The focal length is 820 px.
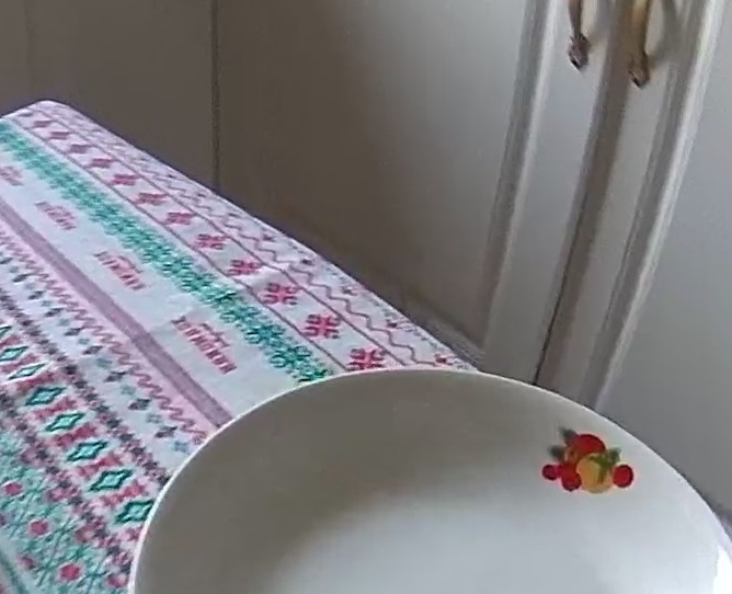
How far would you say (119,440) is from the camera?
0.918ft

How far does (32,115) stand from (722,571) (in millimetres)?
500

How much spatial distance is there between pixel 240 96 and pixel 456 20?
439 mm

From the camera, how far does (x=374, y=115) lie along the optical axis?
99.4cm

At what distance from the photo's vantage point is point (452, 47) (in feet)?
2.84

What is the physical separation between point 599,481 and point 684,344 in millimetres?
572

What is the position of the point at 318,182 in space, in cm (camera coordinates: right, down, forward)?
(-6.1, -15.7, 112.0)

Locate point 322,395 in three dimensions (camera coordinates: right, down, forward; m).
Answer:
(-0.014, 0.031, 0.257)

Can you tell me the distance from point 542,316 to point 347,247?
12.78 inches

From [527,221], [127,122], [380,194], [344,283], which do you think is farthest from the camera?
[127,122]

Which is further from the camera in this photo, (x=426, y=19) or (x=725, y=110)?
(x=426, y=19)

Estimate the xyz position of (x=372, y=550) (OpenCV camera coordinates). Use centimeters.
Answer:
(0.3, 7.7, 24.3)

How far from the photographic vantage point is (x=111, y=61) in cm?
107.7

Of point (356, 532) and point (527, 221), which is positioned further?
point (527, 221)

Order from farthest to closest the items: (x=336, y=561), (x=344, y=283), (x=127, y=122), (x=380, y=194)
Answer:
(x=127, y=122), (x=380, y=194), (x=344, y=283), (x=336, y=561)

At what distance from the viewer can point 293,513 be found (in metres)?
0.24

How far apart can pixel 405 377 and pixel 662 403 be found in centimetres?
62.8

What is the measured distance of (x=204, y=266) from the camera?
0.38 meters

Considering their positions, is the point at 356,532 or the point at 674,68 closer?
the point at 356,532

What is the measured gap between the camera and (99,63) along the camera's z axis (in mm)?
1064

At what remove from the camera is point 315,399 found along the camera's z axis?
25.6cm

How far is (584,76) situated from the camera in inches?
29.72

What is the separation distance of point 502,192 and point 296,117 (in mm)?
350
